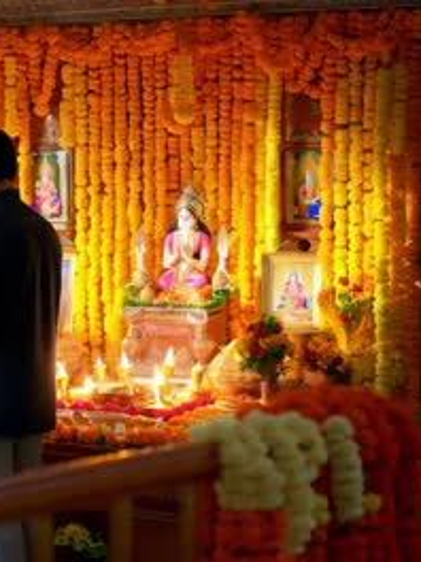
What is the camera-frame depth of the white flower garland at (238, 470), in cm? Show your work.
Opposite edges: (217, 418), (261, 509)
True size across the line of sight ≈ 18.7 cm
Size in the image = sqrt((261 - 217)^2 + (509 - 418)^2) = 101 px
Focal length ≈ 1560 px
Distance from the camera = focal length * true size / size in the image = 1560 * 18.7 / 101 = 288.8 cm
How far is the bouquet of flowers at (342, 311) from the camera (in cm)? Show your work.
Opposite edges: (346, 279), (346, 352)
True size across the line of sight ≈ 30.8 cm
Size in the image = 352 - 279 = 73 px
Distance from the camera = focal length * true size / size in the image = 1560 * 30.8 / 73 = 658.2 cm
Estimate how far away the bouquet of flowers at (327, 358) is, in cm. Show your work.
Opposite edges: (327, 333), (327, 382)
True size across the line of sight ≈ 20.4 cm
Size in the image = 382 - 333 = 49 px
Distance from the camera = focal length * true size / size in the image = 1560 * 20.4 / 49 = 649.5 cm
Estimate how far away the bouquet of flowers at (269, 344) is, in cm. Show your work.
Opposite edges: (266, 314), (266, 381)
True size across the line of sight ≈ 28.5 cm
Size in the image = 381 - 314 = 67 px
Distance from the camera = focal length * true size / size in the image = 1560 * 28.5 / 67 = 663.6 cm
